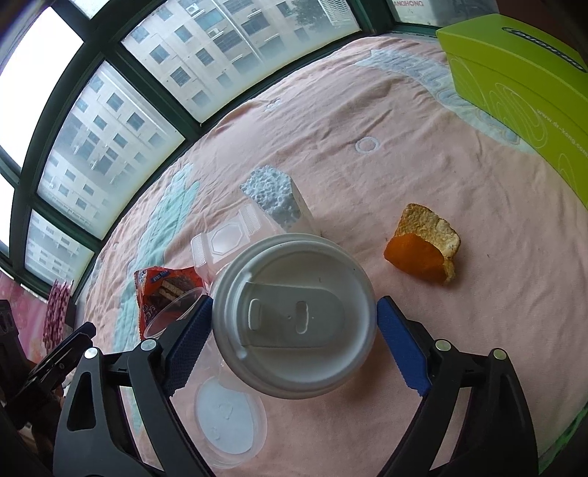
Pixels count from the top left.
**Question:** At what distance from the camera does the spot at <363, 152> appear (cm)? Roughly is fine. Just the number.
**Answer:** 21

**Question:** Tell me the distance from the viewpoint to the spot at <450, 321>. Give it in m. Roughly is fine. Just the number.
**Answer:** 0.10

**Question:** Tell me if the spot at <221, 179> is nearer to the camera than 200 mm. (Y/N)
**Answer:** N

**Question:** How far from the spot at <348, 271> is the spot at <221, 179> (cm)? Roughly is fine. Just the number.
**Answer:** 28

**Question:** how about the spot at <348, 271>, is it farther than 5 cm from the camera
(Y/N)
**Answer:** Y

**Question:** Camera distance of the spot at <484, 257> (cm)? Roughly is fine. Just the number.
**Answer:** 11

